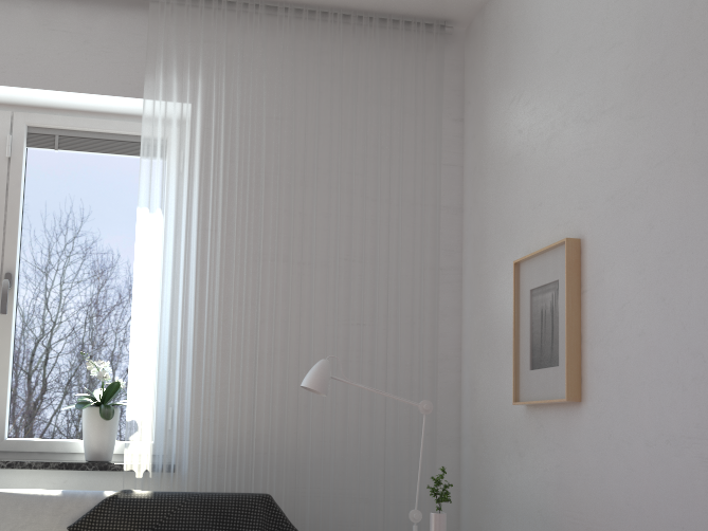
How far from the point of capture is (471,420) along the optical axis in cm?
390

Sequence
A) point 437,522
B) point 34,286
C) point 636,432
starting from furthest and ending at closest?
point 34,286 → point 437,522 → point 636,432

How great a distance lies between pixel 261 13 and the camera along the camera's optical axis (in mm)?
4032

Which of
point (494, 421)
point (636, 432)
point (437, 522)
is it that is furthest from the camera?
point (494, 421)

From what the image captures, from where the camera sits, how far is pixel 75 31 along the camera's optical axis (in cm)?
393

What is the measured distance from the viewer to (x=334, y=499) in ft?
12.4

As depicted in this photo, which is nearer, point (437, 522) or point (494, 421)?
point (437, 522)

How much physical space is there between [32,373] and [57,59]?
1.31 meters

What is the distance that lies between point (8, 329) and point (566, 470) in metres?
2.32

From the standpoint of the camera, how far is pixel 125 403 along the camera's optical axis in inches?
147

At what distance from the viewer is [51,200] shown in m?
4.04

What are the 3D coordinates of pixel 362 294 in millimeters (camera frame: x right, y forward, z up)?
(35, 3949, -124)

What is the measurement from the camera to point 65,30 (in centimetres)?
392

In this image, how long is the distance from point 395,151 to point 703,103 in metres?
1.78

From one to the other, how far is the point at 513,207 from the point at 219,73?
4.42 feet

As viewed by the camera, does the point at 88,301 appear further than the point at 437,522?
Yes

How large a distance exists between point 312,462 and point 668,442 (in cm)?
168

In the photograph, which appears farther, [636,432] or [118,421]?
[118,421]

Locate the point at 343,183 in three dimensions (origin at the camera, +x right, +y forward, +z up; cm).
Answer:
(-5, 402, 35)

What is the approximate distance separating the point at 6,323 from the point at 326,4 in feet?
6.30

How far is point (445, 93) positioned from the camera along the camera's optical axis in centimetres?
427

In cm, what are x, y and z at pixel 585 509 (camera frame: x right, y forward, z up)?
(71, 288, -75)

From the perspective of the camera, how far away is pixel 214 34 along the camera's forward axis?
3.96 m
